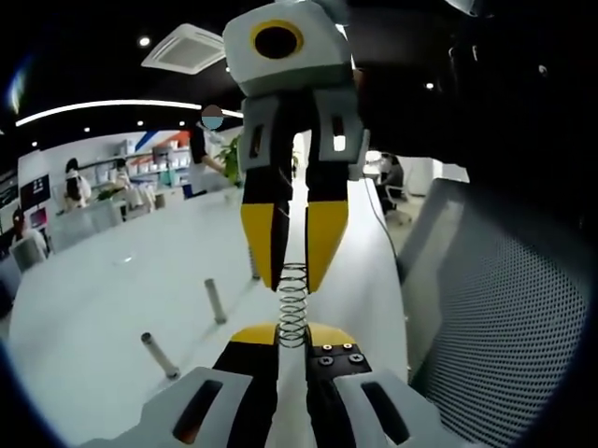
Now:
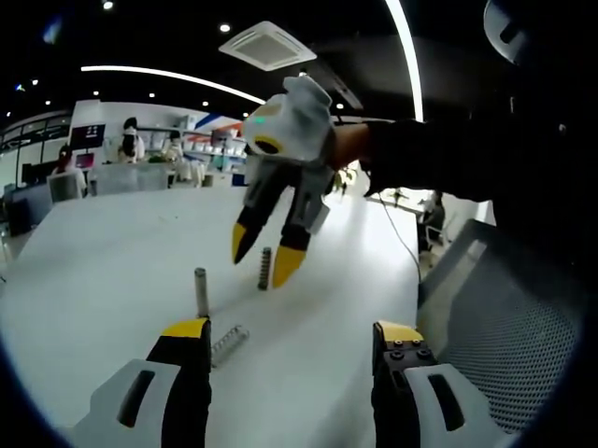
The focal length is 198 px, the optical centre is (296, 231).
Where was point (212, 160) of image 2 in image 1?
[159, 177]
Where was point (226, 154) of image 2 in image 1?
[171, 168]
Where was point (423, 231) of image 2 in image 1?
[384, 192]
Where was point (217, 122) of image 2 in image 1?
[155, 138]
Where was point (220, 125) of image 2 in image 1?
[160, 140]
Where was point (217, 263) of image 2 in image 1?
[173, 300]
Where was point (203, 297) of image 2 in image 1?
[161, 355]
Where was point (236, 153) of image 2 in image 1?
[181, 164]
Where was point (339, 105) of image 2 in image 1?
hidden
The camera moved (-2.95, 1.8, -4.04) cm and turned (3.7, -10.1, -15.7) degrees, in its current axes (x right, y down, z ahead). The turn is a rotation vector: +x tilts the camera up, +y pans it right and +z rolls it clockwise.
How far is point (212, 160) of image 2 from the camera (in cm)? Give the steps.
In image 1: (159, 177)
Lens distortion: too large to triangulate
Estimated depth ≈ 399.7 cm
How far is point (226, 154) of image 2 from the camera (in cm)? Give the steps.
In image 1: (171, 168)
Lens distortion: too large to triangulate
Estimated depth ≈ 407.5 cm
